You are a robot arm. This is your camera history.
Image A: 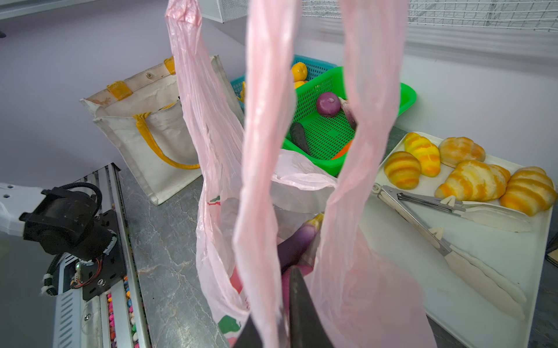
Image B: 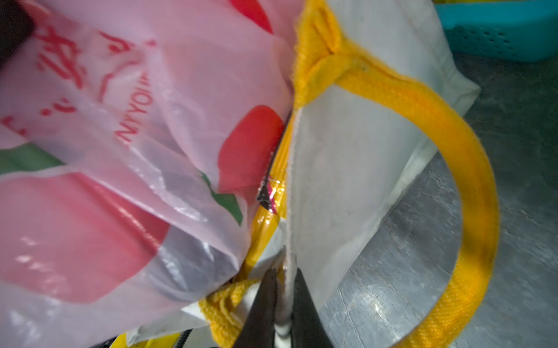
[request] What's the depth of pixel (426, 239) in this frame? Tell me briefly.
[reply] It's roughly 205 millimeters from the lens.
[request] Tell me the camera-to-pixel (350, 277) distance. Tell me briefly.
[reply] I'd say 254 millimeters.
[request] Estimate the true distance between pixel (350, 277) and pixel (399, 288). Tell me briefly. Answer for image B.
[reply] Around 58 millimeters, point to point.
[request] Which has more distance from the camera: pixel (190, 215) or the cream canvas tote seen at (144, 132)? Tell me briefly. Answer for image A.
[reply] That would be pixel (190, 215).
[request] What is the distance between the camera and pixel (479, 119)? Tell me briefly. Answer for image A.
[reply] I'd estimate 440 millimeters.
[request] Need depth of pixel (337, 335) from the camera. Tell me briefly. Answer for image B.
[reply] Maybe 248 millimeters.
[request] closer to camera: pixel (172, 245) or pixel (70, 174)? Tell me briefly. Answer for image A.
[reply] Pixel (172, 245), I think.
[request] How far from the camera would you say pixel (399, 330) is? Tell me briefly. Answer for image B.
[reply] Estimated at 203 millimeters.
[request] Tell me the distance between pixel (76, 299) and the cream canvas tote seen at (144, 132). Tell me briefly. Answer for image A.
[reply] Around 324 millimeters.
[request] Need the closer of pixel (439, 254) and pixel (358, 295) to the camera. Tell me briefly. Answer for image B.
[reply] It looks like pixel (439, 254) is nearer.
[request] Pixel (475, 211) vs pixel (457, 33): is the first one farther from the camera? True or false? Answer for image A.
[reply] false
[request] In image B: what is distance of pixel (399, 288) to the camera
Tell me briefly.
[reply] Roughly 212 millimeters from the viewpoint.
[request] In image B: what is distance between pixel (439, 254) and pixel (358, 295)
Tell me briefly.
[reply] About 103 millimeters.
